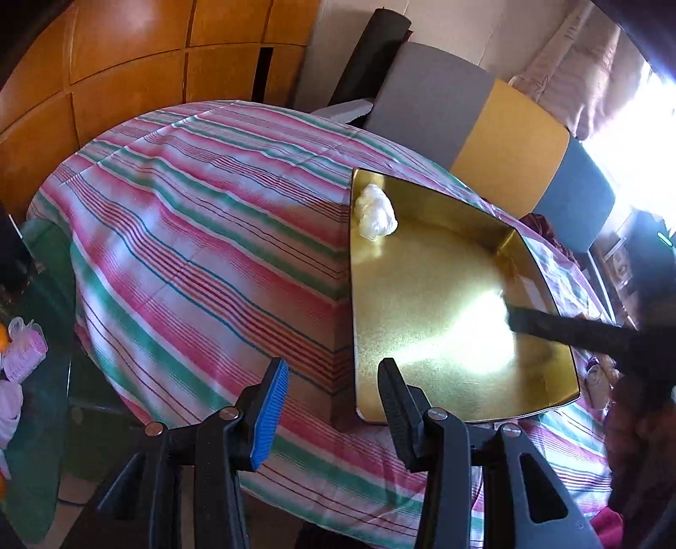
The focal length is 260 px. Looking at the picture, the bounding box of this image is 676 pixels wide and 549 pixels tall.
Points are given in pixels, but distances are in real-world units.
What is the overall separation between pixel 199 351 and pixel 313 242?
6.19 inches

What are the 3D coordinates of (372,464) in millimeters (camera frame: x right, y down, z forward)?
(29, 122, 157)

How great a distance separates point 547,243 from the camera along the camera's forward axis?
47.6 cm

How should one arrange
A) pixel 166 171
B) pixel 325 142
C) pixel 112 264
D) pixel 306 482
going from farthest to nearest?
pixel 325 142 > pixel 166 171 > pixel 112 264 > pixel 306 482

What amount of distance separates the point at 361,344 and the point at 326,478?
0.11m

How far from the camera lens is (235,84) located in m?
0.70

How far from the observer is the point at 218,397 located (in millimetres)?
160

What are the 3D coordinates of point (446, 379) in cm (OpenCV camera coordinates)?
(10.5, 7.7, 21.3)

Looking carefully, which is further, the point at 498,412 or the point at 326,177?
the point at 326,177

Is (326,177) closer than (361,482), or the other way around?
(361,482)

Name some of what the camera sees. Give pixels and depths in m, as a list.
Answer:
- white wad [375,212]: 0.264 m
- gold tray [423,296]: 0.261 m

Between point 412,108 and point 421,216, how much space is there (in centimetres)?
74.8

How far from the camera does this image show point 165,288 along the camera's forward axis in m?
0.20

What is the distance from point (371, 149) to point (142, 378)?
1.636 feet

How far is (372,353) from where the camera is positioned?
0.691 ft

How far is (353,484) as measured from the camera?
14.7 cm

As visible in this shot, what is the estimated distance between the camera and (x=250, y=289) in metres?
0.22

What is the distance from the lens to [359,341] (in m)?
0.21
